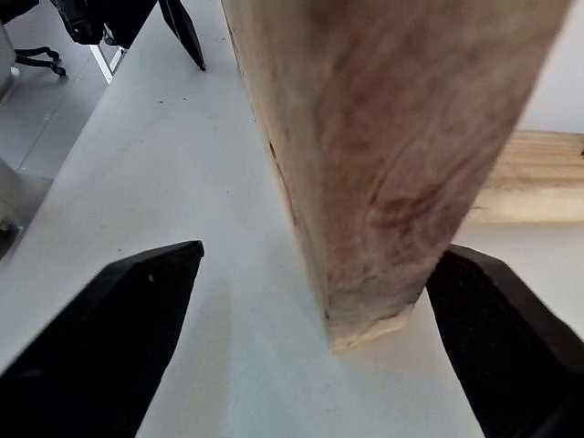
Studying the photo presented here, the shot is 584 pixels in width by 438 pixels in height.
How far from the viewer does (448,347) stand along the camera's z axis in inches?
2.95

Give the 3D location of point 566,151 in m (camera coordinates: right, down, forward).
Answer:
(0.120, -0.037, 0.122)

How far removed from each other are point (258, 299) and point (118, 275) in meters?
0.054

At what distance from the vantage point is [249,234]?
128 millimetres

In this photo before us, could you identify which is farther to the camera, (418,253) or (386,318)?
(386,318)

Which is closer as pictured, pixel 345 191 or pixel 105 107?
pixel 345 191

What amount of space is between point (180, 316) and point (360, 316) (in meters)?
0.057

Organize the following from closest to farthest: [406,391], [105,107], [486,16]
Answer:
1. [486,16]
2. [406,391]
3. [105,107]

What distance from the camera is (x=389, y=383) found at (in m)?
0.089

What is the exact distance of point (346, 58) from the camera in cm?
3.6

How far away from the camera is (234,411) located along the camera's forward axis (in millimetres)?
86

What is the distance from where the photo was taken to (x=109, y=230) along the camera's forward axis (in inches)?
5.26

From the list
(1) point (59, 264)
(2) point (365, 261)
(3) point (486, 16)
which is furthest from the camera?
(1) point (59, 264)

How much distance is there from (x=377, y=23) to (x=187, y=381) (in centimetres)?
10.5

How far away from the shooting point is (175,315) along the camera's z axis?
3.36 inches

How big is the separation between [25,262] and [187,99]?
0.141m

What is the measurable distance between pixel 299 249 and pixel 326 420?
0.061 m

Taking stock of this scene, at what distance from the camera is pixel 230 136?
0.173 metres

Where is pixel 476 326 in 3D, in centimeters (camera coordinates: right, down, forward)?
(4.1, 2.2, 6.4)

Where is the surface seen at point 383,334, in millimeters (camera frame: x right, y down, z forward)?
(30, 36, 98)

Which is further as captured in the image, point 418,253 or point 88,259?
point 88,259

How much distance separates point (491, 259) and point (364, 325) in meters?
0.041

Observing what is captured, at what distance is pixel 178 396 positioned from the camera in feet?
0.292
